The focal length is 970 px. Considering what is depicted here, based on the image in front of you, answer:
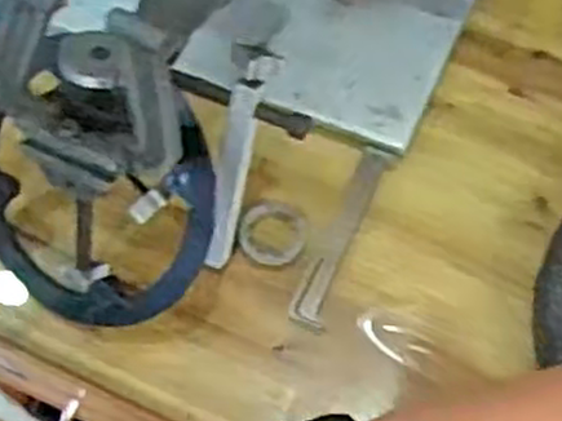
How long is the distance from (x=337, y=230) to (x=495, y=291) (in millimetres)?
110

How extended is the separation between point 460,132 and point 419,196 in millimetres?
61

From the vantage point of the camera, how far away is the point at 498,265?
2.077ft

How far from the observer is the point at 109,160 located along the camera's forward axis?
1.758 feet

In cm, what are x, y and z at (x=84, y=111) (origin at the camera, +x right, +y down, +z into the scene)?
(-11.5, -5.8, 57.1)

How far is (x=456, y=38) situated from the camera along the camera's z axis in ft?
2.323

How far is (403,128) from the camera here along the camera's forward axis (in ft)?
2.199

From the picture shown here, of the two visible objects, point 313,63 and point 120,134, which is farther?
point 313,63

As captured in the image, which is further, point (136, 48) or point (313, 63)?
point (313, 63)

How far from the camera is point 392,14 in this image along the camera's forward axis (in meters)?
0.728

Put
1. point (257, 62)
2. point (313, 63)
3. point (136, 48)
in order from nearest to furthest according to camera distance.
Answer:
point (136, 48) < point (257, 62) < point (313, 63)

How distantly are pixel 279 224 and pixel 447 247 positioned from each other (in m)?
0.113

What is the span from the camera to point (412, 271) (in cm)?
63.4

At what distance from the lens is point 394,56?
70.1cm

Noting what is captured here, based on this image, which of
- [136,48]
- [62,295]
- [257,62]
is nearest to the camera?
[136,48]

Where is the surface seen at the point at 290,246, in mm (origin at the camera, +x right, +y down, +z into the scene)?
(6, 24, 649)

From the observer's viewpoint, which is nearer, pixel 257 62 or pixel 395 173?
pixel 257 62

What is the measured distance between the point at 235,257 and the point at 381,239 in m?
0.098

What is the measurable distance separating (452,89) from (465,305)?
0.546 feet

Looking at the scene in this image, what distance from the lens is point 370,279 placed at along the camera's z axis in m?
0.633

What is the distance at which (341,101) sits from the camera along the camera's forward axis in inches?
26.47

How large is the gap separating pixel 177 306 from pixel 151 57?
189 millimetres

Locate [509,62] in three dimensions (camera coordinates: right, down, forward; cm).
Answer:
(16.5, -10.6, 70.5)
